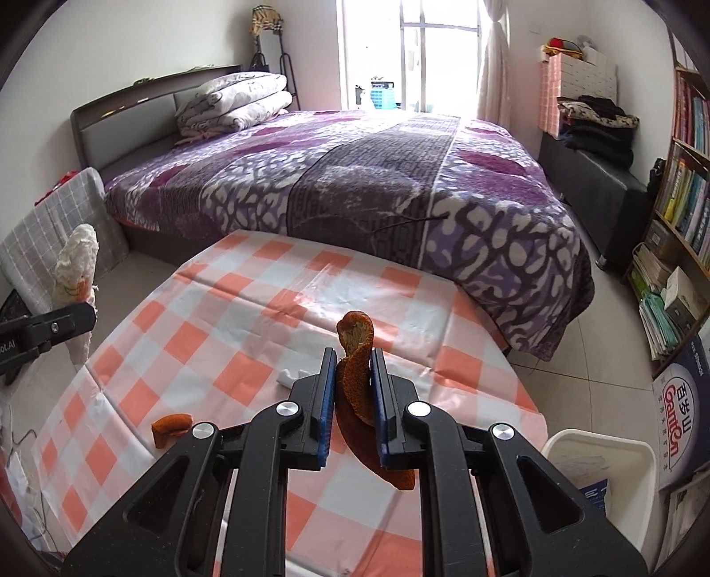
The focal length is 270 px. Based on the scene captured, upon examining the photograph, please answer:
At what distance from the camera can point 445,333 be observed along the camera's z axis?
1.066 feet

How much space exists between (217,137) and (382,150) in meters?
1.203

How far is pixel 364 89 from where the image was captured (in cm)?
208.8

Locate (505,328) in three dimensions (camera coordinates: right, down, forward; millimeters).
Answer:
(250, 64, 404)

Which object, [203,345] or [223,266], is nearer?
[203,345]

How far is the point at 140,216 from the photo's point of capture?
74.7 centimetres

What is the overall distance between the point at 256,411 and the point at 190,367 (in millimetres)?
113

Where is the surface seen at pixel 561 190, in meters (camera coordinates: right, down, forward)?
(1.271, -0.614, 1.255)

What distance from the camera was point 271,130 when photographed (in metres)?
1.134

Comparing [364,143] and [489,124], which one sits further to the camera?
[489,124]

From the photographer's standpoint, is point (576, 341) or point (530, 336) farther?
point (576, 341)

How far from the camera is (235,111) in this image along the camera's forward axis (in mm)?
1234

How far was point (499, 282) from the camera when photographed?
387 mm

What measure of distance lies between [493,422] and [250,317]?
0.314 m

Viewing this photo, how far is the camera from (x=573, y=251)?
0.345 meters

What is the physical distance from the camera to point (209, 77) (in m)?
1.394

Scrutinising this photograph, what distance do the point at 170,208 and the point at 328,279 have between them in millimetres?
610

